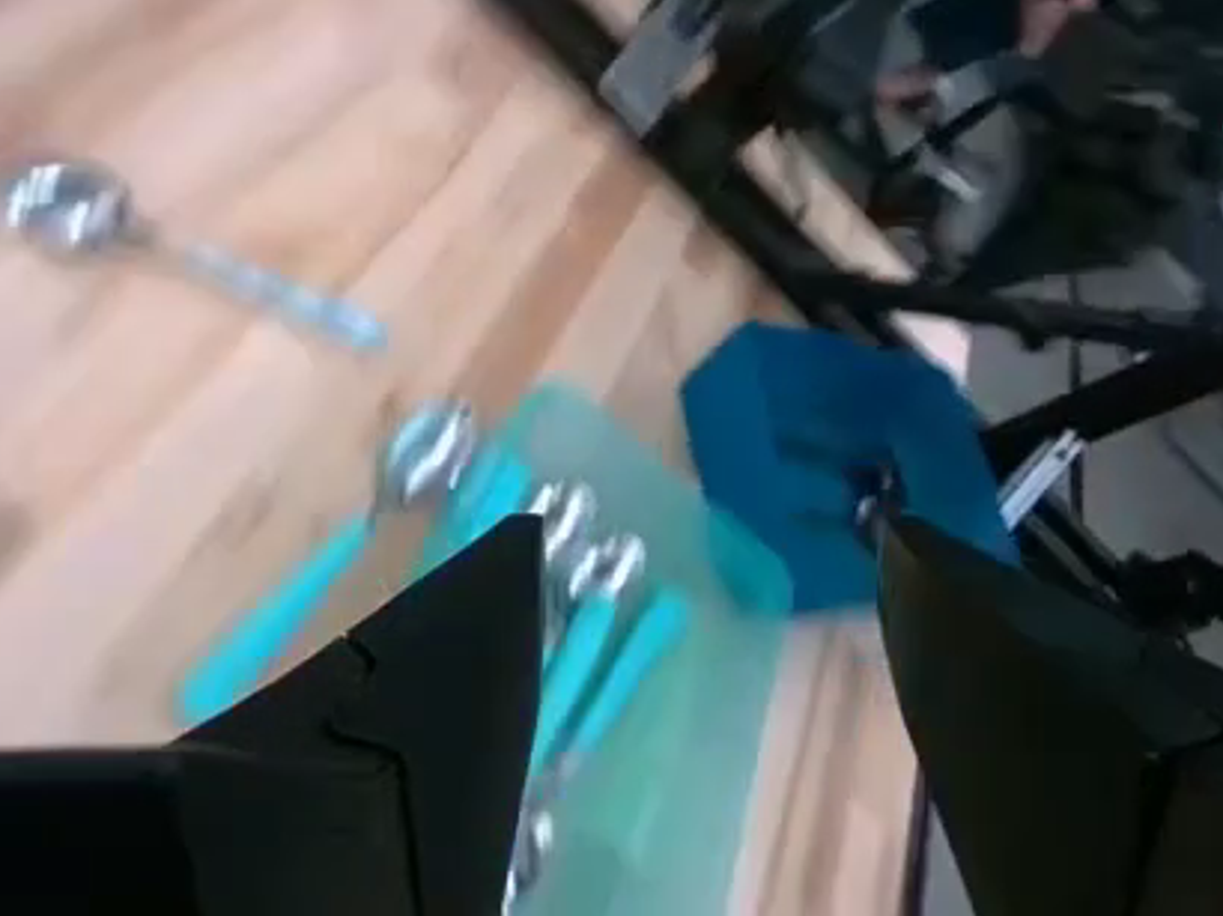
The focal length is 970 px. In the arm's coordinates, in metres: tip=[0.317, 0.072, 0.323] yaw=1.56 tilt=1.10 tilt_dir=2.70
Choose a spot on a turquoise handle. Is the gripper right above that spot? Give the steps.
Turquoise handle: pixel (246, 654)
Where the gripper would land: (42, 873)
Gap right in the picture ≈ 0.048 m
Gap up in the picture ≈ 0.083 m
Picture right, in the arm's axes = (cos(yaw), sin(yaw)) = (cos(1.56), sin(1.56)) = (0.011, 1.000)
Picture up, in the arm's axes = (-sin(yaw), cos(yaw)) = (-1.000, 0.011)
Move = gap right * picture right + gap up * picture up = 0.048 * (0.011, 1.000) + 0.083 * (-1.000, 0.011) = (-0.082, 0.049) m
Target = tip + move = (0.317, 0.072) + (-0.082, 0.049) = (0.235, 0.121) m
Distance to move = sqrt((-0.082)^2 + 0.049^2) = 0.096 m
Lined up (within 0.02 m)? 0.096 >= 0.02, so no
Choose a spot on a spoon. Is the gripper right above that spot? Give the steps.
Spoon: pixel (67, 207)
Where the gripper would land: (42, 873)
Gap right in the picture ≈ -0.070 m, after correcting for the viewing angle (in raw pixels, the point is right of the landing spot)
Gap up in the picture ≈ 0.254 m
Picture right, in the arm's axes = (cos(yaw), sin(yaw)) = (cos(1.56), sin(1.56)) = (0.011, 1.000)
Picture up, in the arm's axes = (-sin(yaw), cos(yaw)) = (-1.000, 0.011)
Move = gap right * picture right + gap up * picture up = -0.070 * (0.011, 1.000) + 0.254 * (-1.000, 0.011) = (-0.255, -0.067) m
Target = tip + move = (0.317, 0.072) + (-0.255, -0.067) = (0.062, 0.005) m
Distance to move = sqrt((-0.255)^2 + (-0.067)^2) = 0.264 m
Lined up (within 0.02 m)? 0.264 >= 0.02, so no
